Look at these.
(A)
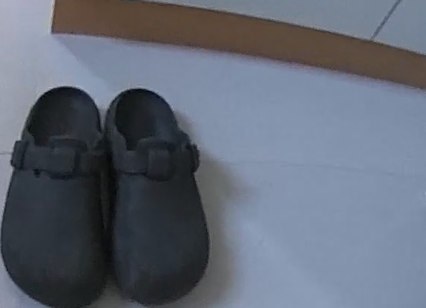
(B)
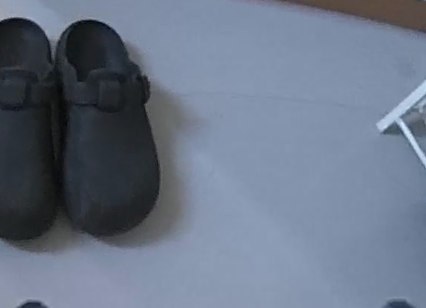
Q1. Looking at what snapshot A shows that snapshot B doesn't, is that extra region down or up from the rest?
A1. up

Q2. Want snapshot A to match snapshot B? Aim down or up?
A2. down

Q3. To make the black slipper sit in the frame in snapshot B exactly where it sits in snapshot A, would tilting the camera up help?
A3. yes

